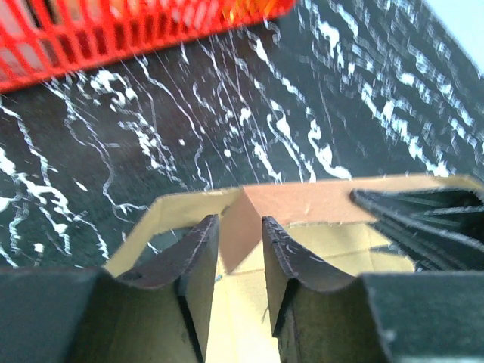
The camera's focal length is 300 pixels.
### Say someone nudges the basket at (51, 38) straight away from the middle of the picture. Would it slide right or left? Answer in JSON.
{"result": "left"}

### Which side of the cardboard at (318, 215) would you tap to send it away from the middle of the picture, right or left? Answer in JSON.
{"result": "left"}

